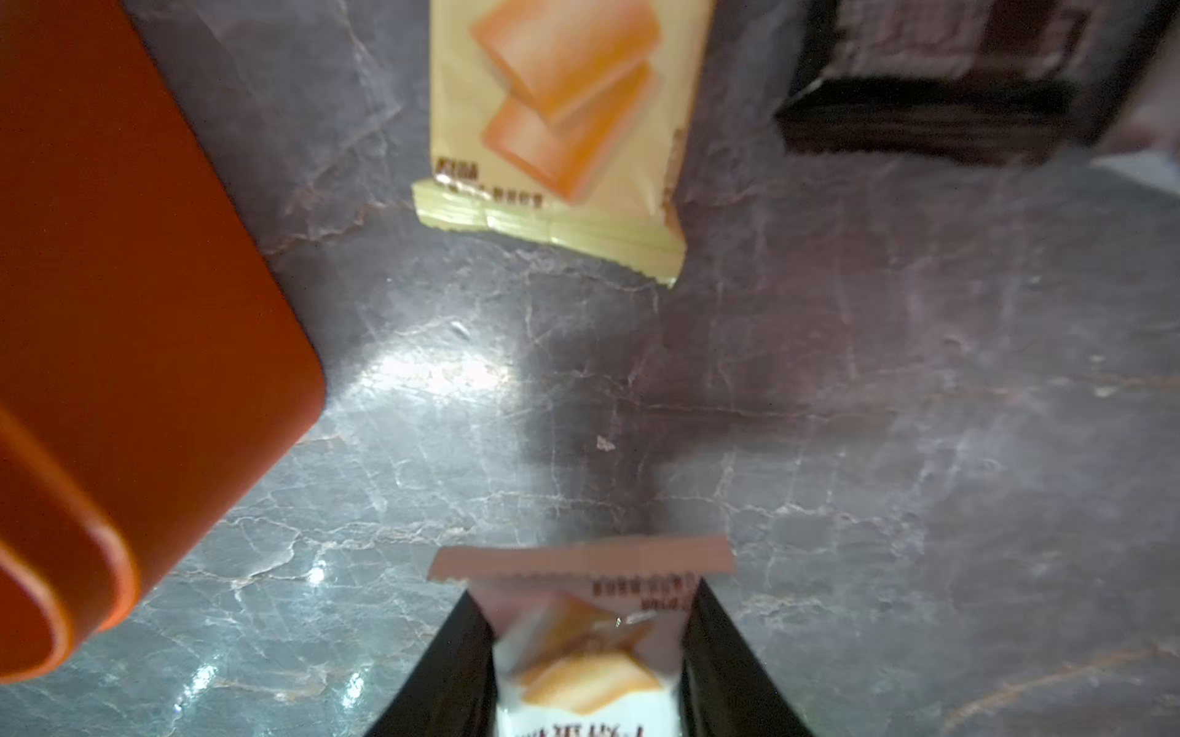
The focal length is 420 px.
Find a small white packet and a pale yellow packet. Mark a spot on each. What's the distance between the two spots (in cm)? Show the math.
Small white packet: pixel (584, 610), depth ≈ 7.8 cm
Pale yellow packet: pixel (563, 83), depth ≈ 6.8 cm
Offset across the image ≈ 8.6 cm
Depth offset = 7.8 − 6.8 = 1.0 cm
Straight-line distance = √(offset across the image² + depth offset²) = √(8.6² + 1.0²) = 8.7 cm
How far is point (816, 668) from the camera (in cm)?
15.8
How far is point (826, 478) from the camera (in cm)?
12.0
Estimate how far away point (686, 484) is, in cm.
12.2
